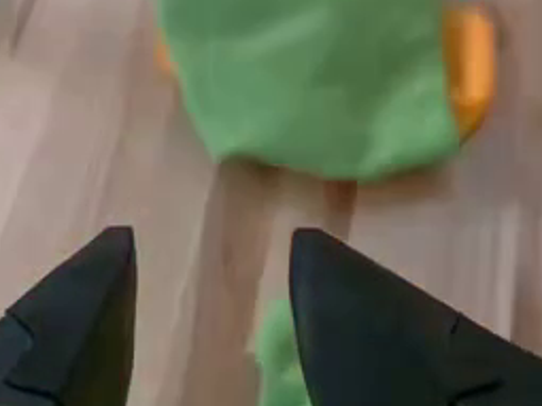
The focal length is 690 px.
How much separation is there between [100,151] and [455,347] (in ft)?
1.352

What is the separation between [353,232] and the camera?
41.8cm

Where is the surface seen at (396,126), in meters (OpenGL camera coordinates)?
(0.069, 0.044, -0.401)

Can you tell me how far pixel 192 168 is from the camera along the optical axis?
0.447 meters

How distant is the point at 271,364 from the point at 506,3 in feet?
0.896

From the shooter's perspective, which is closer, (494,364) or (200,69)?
(494,364)

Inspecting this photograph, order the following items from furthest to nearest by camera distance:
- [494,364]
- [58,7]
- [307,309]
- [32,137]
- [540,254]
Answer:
[58,7]
[32,137]
[540,254]
[307,309]
[494,364]

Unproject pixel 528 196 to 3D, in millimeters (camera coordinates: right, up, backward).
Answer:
(141, 5, -412)

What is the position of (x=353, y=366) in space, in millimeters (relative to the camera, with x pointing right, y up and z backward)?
(9, -19, -84)

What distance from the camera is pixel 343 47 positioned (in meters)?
0.408

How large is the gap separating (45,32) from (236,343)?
0.911 feet

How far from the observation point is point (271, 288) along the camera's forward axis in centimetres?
41.2

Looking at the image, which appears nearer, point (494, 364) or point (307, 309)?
point (494, 364)

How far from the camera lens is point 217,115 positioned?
0.410 m

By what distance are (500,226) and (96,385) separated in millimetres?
366

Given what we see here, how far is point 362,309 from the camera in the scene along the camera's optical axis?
3.21 inches

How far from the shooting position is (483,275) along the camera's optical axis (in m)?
0.400

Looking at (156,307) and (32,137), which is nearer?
(156,307)

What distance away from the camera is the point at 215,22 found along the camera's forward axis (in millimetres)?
419

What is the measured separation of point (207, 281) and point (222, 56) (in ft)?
0.448

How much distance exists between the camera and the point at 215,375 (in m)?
0.399

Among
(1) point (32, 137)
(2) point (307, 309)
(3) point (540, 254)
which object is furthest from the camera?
(1) point (32, 137)

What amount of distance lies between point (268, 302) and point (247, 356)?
0.032 meters
